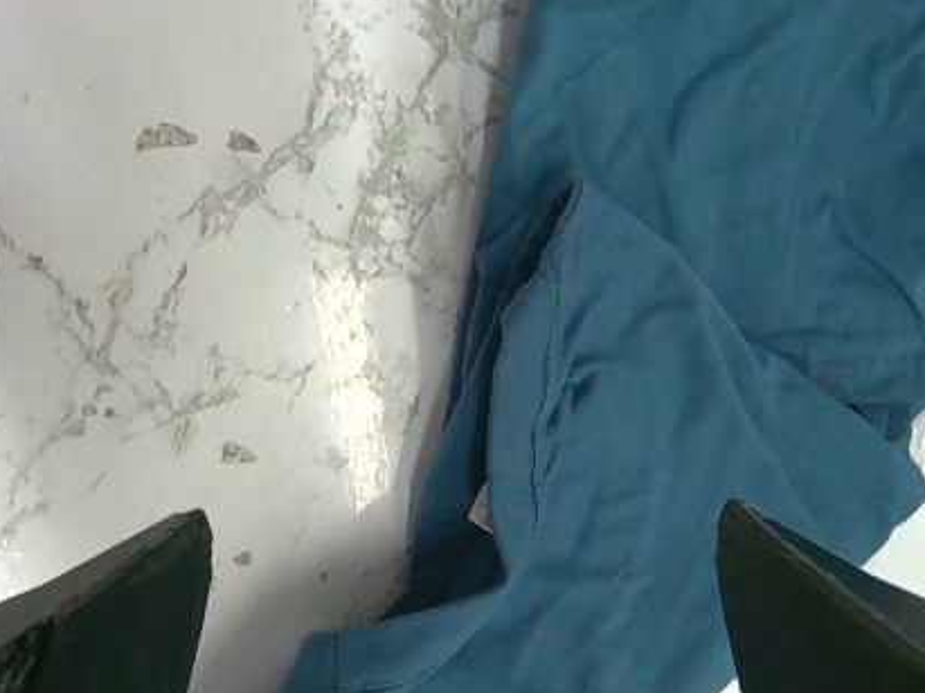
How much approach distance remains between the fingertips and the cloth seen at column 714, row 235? 16.8 centimeters.
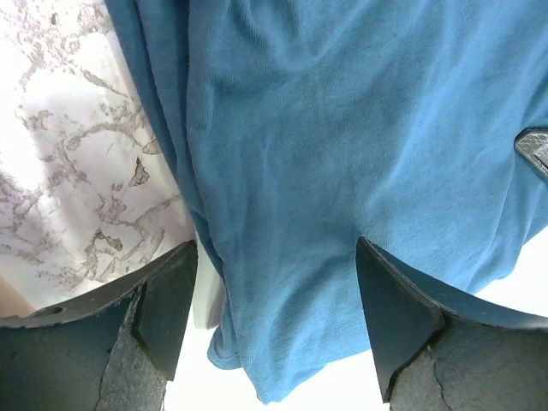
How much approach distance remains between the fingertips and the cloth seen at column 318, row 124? 3.6 centimeters.
